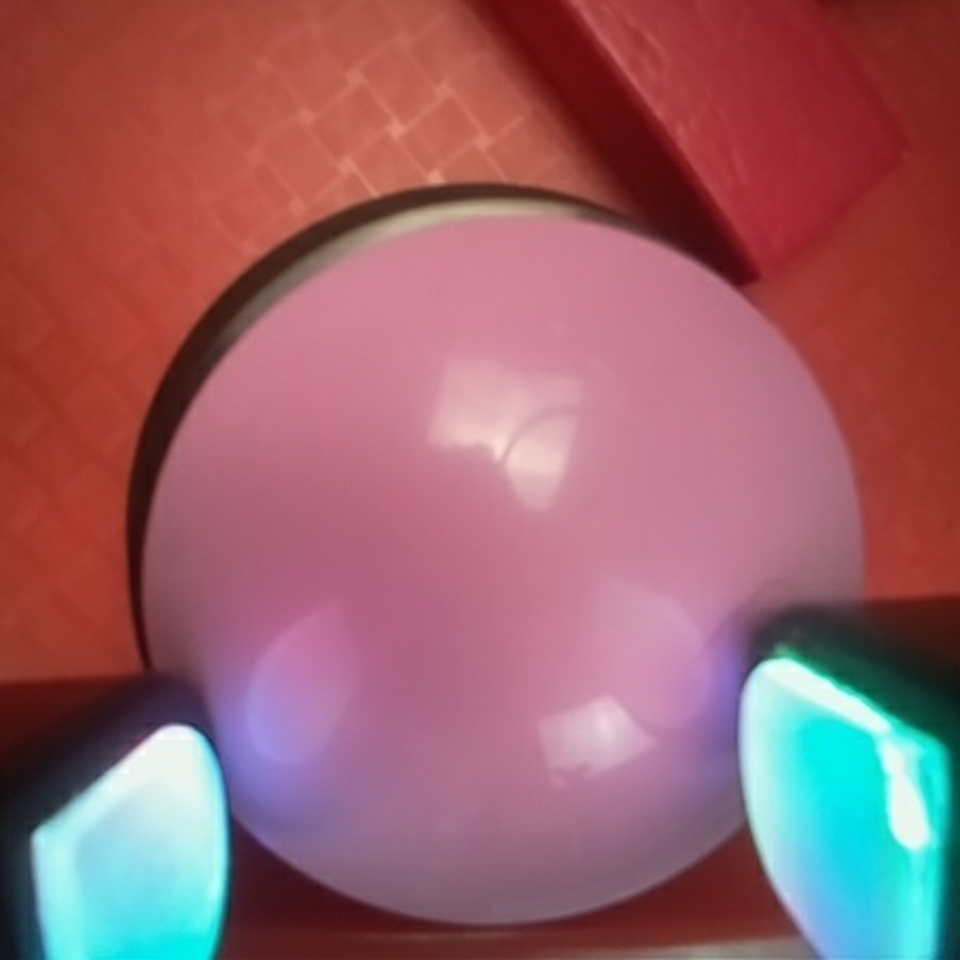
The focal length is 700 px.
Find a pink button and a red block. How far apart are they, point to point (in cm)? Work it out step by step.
Pink button: pixel (496, 579), depth ≈ 6.1 cm
Red block: pixel (689, 79), depth ≈ 7.9 cm
Gap across the image ≈ 5.9 cm
Depth gap = 7.9 - 6.1 = 1.8 cm
Distance = √(gap across the image² + depth gap²) = √(5.9² + 1.8²) = 6.2 cm
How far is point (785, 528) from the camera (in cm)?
6.7
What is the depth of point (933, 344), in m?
0.104
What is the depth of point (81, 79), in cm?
7.9
